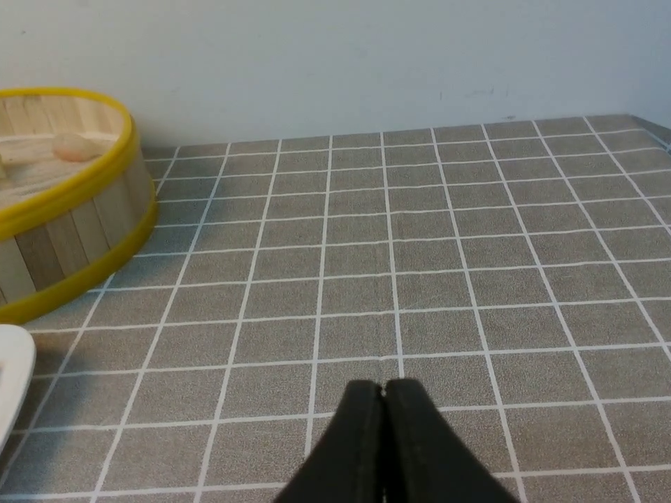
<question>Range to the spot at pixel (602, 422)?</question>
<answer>291 millimeters.</answer>
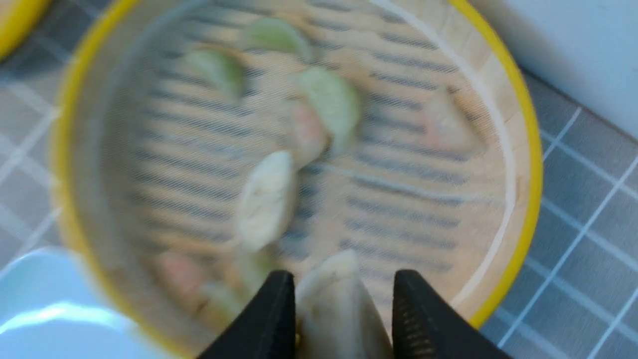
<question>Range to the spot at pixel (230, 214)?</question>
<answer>284 millimeters.</answer>
